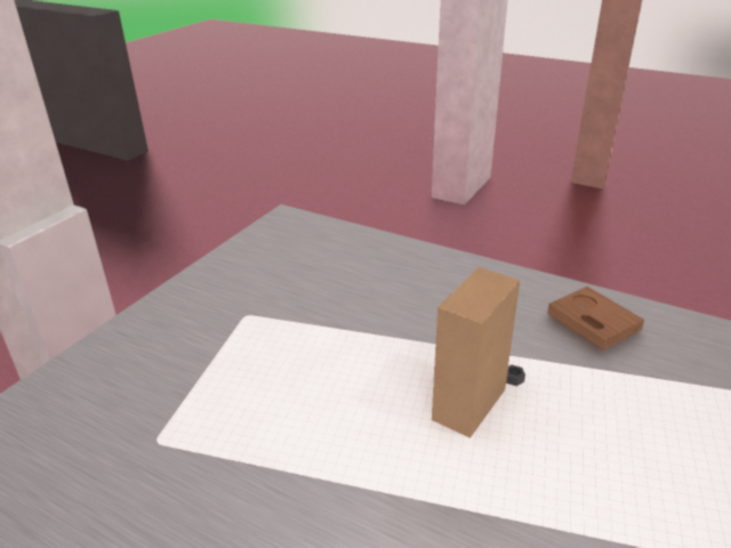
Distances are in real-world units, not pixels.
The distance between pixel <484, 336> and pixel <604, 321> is 0.32 m.
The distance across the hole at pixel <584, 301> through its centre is 0.04 m.
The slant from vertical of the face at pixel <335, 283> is 90°.
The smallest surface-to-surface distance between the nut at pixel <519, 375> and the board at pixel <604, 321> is 0.13 m.
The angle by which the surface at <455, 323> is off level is 90°.
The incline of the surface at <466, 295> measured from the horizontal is 0°.
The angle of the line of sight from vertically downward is 57°.
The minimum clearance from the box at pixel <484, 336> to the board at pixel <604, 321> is 0.17 m.
